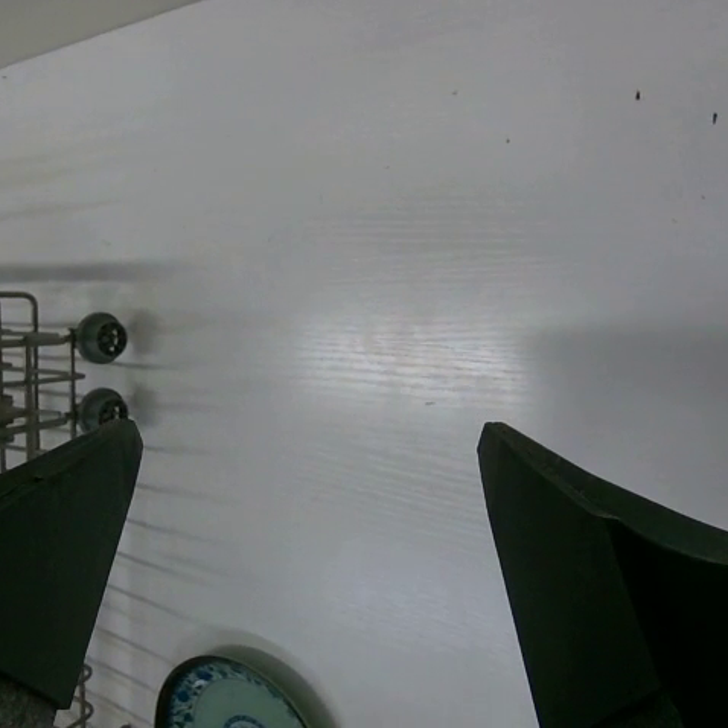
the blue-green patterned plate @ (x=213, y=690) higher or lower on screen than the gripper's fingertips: lower
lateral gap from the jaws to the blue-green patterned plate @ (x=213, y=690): left by 7.4 cm
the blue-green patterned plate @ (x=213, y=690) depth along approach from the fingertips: 0.5 cm
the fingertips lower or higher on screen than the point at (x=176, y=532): higher
